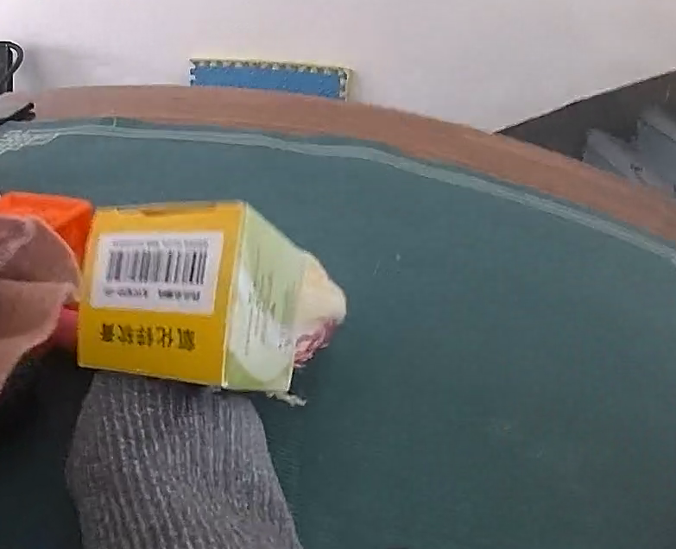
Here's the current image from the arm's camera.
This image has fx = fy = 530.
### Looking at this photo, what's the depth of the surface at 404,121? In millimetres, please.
593mm

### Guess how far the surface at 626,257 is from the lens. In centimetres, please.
39.2cm

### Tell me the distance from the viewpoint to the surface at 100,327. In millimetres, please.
123mm

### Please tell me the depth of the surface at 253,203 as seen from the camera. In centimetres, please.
33.9cm

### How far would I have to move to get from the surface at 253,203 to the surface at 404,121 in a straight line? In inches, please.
12.4in

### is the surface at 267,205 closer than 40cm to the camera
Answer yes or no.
yes

